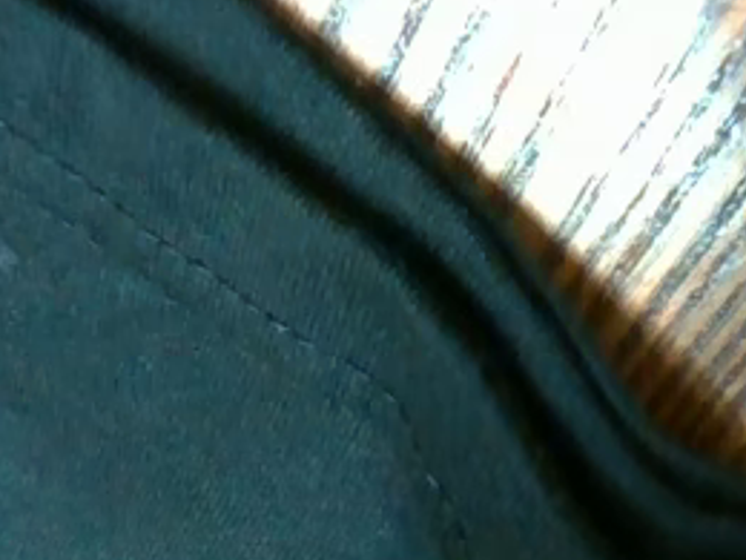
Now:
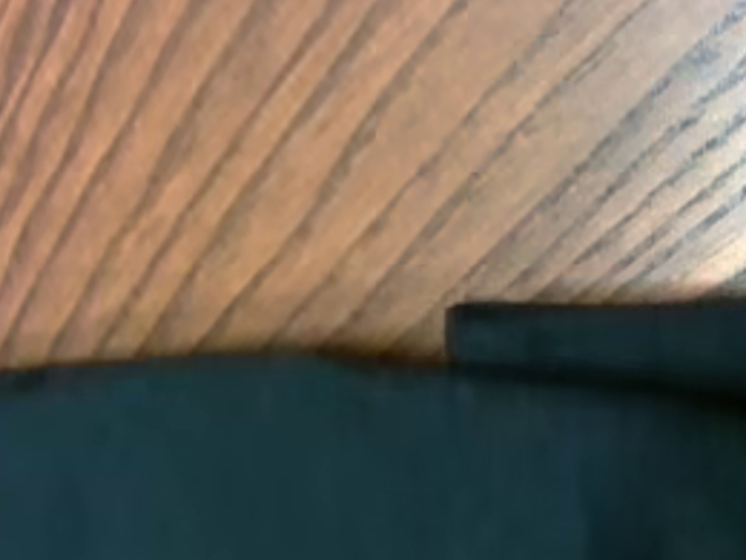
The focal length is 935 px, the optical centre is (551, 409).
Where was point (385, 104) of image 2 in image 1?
out of view
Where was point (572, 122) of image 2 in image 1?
out of view
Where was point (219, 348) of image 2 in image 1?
out of view
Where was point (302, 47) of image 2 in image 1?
out of view
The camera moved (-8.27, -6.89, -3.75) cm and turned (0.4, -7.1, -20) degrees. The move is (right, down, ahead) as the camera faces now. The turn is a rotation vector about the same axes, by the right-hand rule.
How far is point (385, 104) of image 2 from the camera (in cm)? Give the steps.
In image 1: out of view, so can't triangulate
Depth by eye ≈ 14.7 cm
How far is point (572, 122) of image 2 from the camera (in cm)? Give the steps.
In image 1: out of view, so can't triangulate
Depth by eye ≈ 13.2 cm
